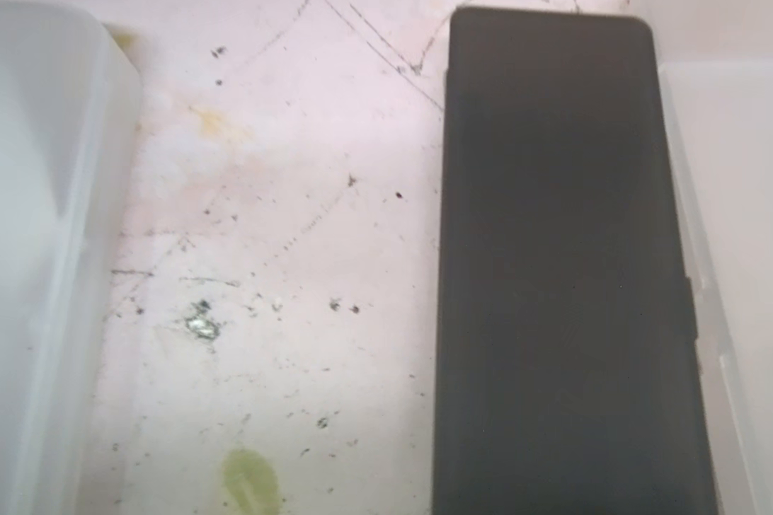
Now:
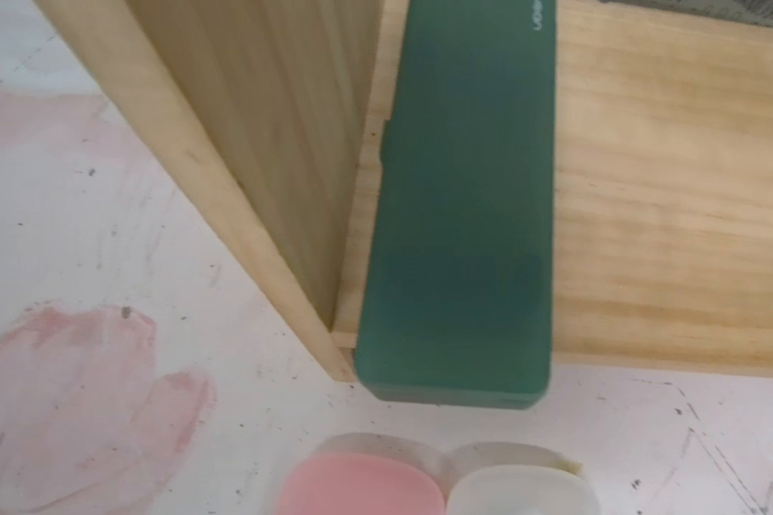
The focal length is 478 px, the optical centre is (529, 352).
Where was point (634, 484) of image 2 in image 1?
[216, 52]
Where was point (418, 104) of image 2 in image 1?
out of view
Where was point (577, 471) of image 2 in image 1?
[129, 42]
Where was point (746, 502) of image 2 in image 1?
[389, 61]
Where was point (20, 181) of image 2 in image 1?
out of view
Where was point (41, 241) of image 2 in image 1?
out of view
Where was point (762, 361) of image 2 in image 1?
out of view
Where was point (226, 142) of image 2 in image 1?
out of view
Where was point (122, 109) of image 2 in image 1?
out of view
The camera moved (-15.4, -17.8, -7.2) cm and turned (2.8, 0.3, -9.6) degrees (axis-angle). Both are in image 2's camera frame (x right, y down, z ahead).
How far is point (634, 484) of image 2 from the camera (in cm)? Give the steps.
Match in image 1: (216, 52)
Lens distortion: small, but non-square pixels can throw off triangulation
Depth by eye ≈ 25.2 cm
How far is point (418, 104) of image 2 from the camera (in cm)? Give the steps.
Match in image 1: out of view, so can't triangulate
Depth by eye ≈ 19.6 cm
